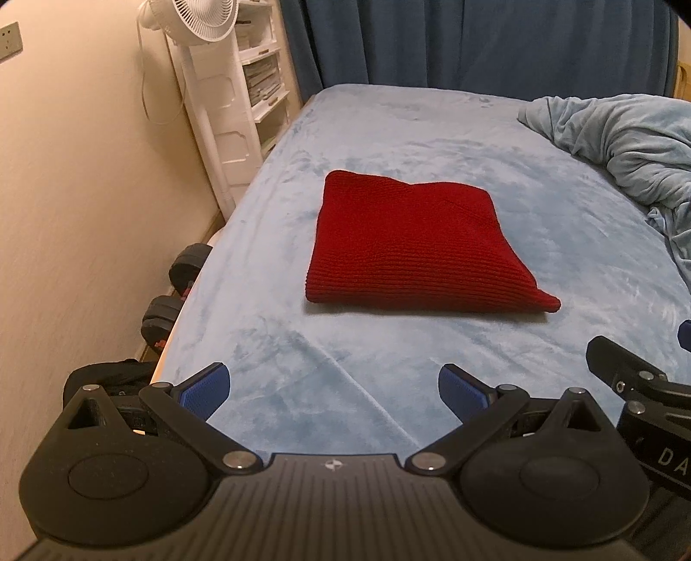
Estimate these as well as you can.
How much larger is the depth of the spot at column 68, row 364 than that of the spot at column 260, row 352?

19.4 centimeters.

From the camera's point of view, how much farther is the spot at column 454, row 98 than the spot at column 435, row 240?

70.1 centimeters.

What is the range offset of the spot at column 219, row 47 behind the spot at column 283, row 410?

44.6 centimeters.

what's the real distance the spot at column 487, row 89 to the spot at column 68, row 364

184.1 centimeters.

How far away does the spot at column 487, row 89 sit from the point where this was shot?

115.8 centimeters.

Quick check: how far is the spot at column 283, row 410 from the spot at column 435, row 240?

27.9 centimeters.

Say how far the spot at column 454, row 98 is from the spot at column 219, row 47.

92.2 centimeters.

